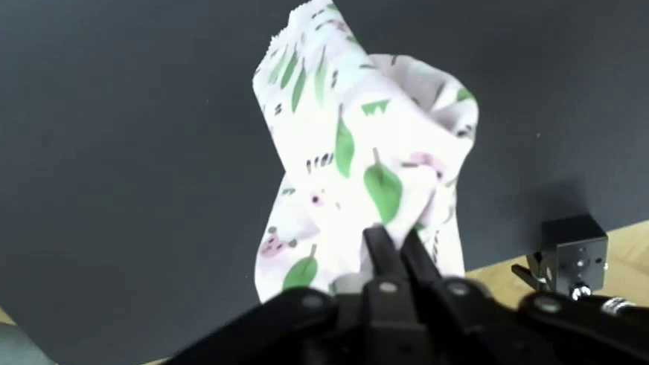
measured distance the spot at [403, 277] to the spot at [125, 328] (cm): 52
the spot at [258, 20] camera range (cm): 41
the spot at [426, 215] z distance from camera (cm): 16
distant one of the spot at [403, 277], the spot at [429, 11]: spot at [429, 11]
Euclidean the spot at [638, 211]–the spot at [414, 349] (cm): 50
